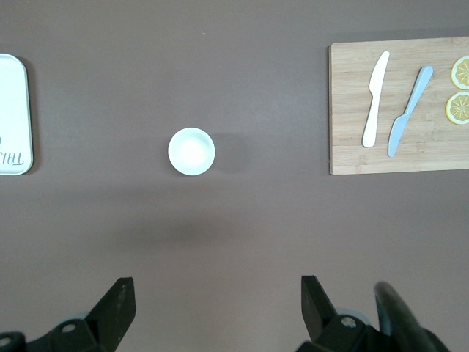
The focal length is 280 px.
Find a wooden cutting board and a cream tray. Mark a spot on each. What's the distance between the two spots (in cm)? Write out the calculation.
Wooden cutting board: pixel (399, 107), depth: about 51.6 cm
Cream tray: pixel (13, 110), depth: about 52.4 cm
Offset in the image plane: about 71.6 cm
Depth offset = 52.4 - 51.6 = 0.8 cm
Distance = sqrt(offset in the image plane^2 + depth offset^2) = sqrt(71.6^2 + 0.8^2) = 71.6 cm
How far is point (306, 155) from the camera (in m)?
0.54
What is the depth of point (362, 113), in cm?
51.7
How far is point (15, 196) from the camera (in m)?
0.55
